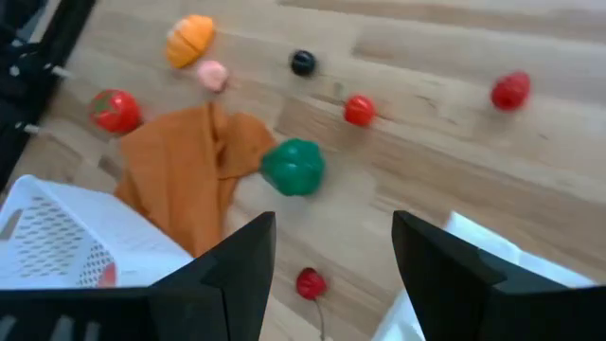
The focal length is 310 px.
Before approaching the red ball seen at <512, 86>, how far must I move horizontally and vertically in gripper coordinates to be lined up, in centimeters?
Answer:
12.4 cm right and 3.7 cm up
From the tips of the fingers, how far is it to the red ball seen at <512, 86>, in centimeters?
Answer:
17.2 cm
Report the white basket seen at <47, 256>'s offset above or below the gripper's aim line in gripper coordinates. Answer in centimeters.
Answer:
15.3 cm down
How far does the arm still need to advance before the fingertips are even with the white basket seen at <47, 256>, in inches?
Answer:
7.4 in
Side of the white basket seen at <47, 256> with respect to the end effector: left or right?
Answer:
left
